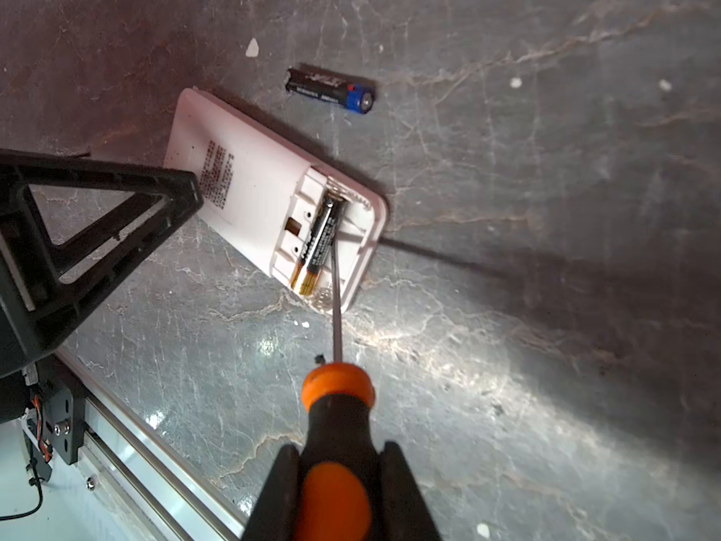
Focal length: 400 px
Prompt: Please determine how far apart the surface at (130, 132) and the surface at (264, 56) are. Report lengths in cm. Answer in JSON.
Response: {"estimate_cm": 12.7}

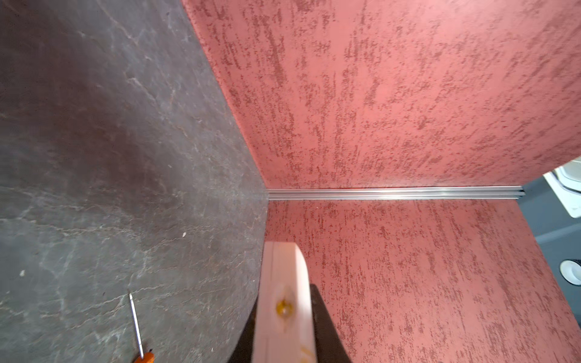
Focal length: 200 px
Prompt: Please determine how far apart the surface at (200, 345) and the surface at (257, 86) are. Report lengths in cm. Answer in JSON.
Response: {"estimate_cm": 47.5}

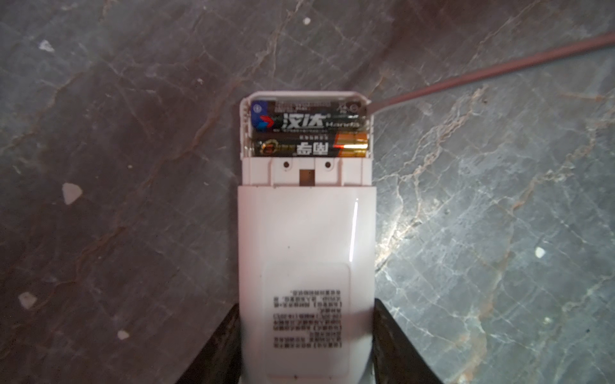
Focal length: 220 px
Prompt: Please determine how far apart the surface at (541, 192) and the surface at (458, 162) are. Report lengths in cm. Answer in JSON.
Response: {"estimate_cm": 4.3}

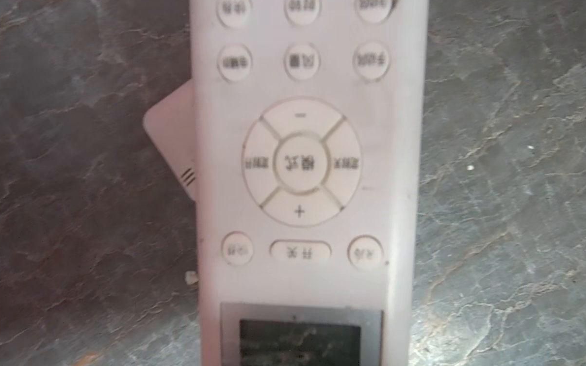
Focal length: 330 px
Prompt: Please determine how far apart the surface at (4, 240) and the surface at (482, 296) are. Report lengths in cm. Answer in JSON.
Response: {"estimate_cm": 26.8}

